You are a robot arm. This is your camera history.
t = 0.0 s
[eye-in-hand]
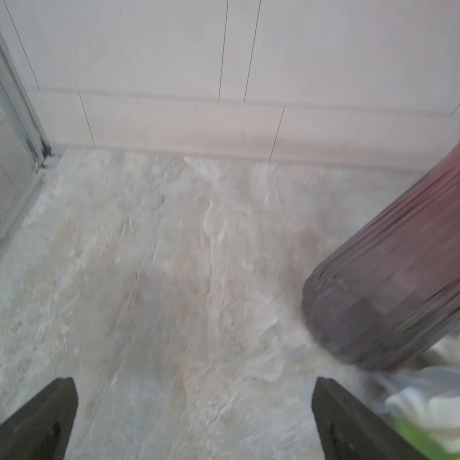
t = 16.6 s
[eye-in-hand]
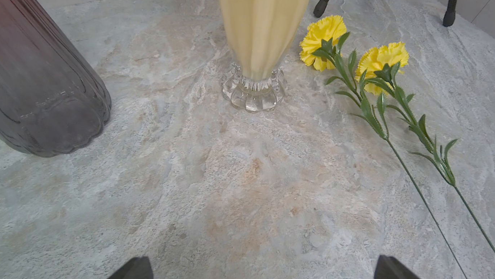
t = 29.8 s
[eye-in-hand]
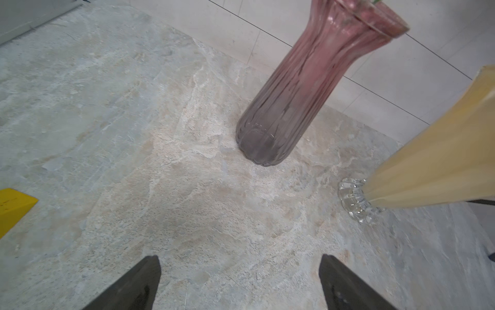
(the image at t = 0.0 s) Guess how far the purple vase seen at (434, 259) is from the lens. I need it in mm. 149
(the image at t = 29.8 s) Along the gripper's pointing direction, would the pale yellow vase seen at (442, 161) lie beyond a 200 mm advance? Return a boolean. False
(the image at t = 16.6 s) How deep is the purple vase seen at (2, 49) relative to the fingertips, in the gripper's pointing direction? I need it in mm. 112
